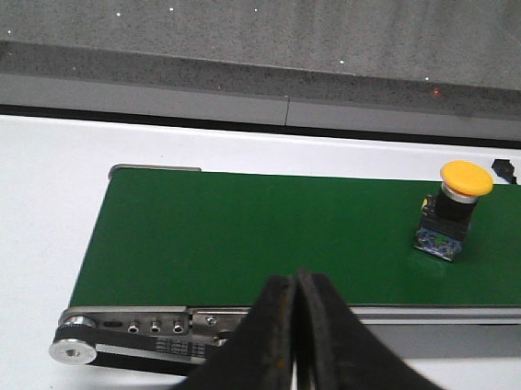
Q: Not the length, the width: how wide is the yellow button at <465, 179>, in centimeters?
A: 3.7 cm
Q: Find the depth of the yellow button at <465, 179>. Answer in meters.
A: 0.335 m
